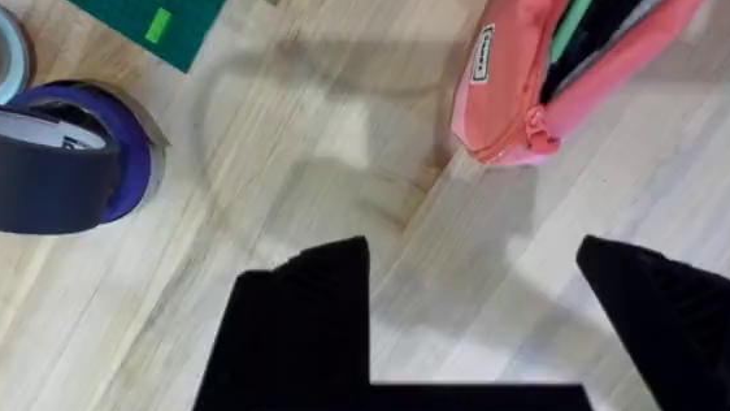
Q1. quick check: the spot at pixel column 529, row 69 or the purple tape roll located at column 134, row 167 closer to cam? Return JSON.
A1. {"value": "spot at pixel column 529, row 69"}

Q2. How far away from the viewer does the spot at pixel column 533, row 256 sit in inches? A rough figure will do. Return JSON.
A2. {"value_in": 15}

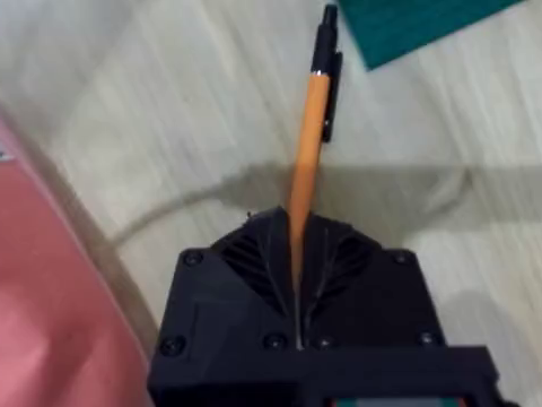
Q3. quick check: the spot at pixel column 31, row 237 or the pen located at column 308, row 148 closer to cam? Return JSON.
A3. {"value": "spot at pixel column 31, row 237"}

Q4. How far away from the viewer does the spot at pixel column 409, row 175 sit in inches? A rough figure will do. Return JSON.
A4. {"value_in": 8}

